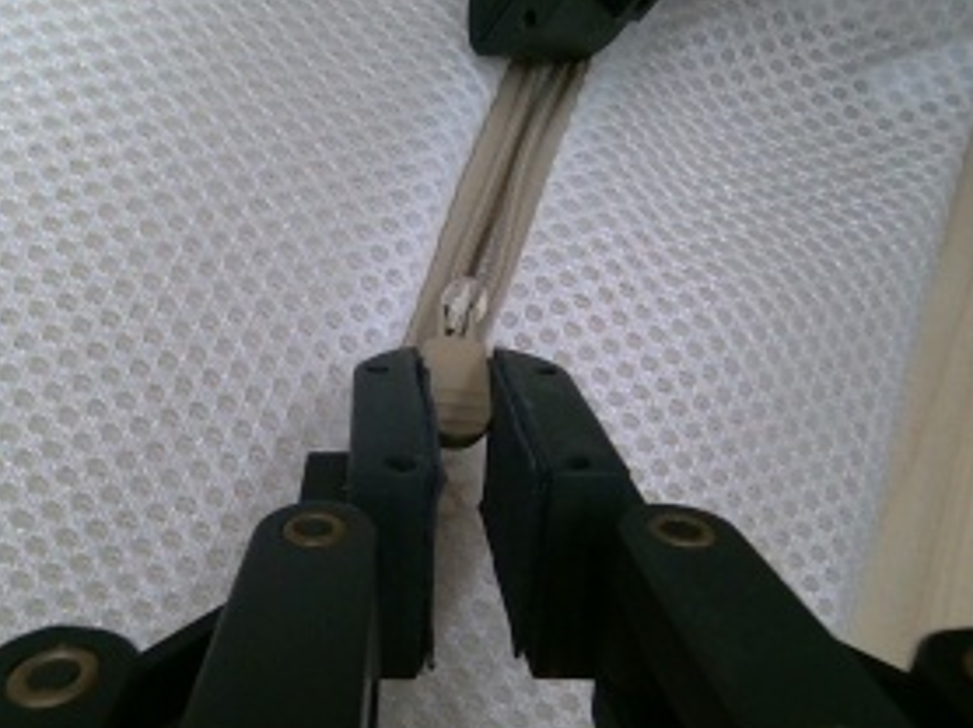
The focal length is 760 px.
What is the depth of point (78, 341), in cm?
11.9
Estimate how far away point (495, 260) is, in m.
0.131
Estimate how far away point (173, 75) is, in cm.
13.1
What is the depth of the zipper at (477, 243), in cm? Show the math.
Actual span ≈ 1.4 cm
Opposite edges: (441, 233), (519, 255)
Apparent span = sqrt((519 - 441)^2 + (255 - 233)^2) = 81 px
Depth = focal length * actual span / apparent span = 760 * 1.4 / 81 = 13.1 cm
